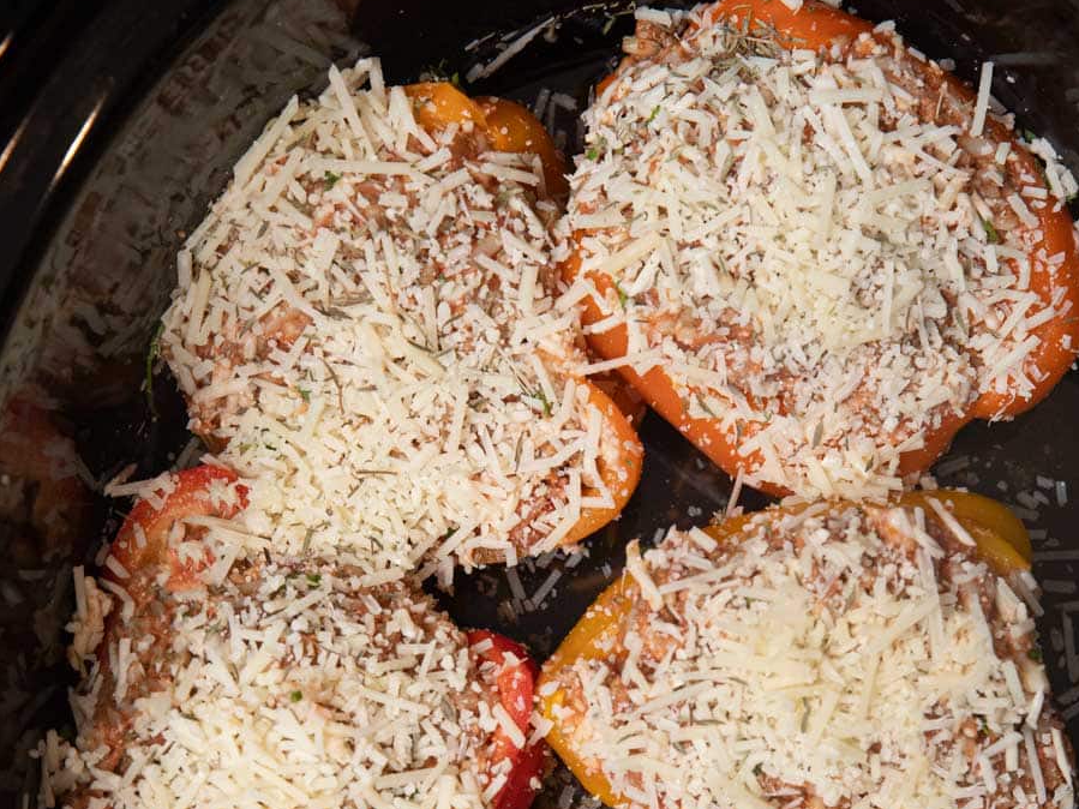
> Please work out how wide the orange bell pepper half located at (1044, 271) is.
About 8.8 cm.
> At what distance from the camera does the orange bell pepper half located at (1044, 271) appear?
About 42.5 cm.
> What is the depth value of the red bell pepper half located at (503, 750)?
About 41.7 cm.
